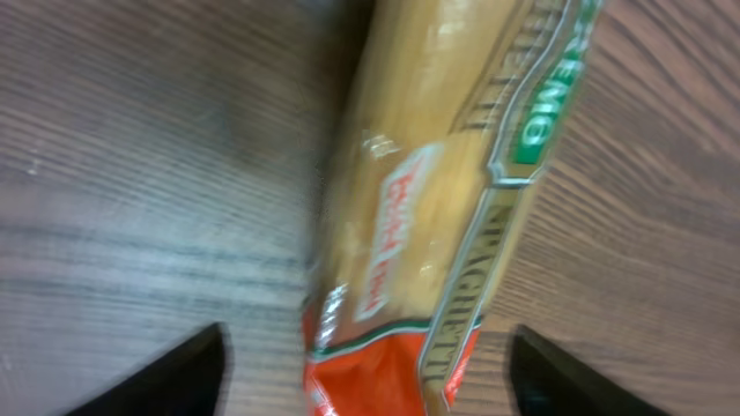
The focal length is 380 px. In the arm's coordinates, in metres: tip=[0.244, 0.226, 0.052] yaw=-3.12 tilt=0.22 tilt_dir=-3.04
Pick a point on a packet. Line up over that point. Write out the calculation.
Packet: at (471, 69)
Spot straight below the gripper: (358, 319)
Error right in the image ≈ 0.025 m
Error up in the image ≈ 0.064 m
Image right, in the arm's axes = (cos(yaw), sin(yaw)) = (cos(-3.12), sin(-3.12)) = (-1.000, -0.022)
Image up, in the arm's axes = (-sin(yaw), cos(yaw)) = (0.022, -1.000)
Move = error right × image right + error up × image up = 0.025 × (-1.000, -0.022) + 0.064 × (0.022, -1.000) = (-0.024, -0.065) m
Goal = tip + move = (0.244, 0.226) + (-0.024, -0.065) = (0.220, 0.161) m
Distance to move = √((-0.024)² + (-0.065)²) = 0.069 m
Lined up to begin with (within 0.02 m)? 0.069 ≥ 0.02, so no
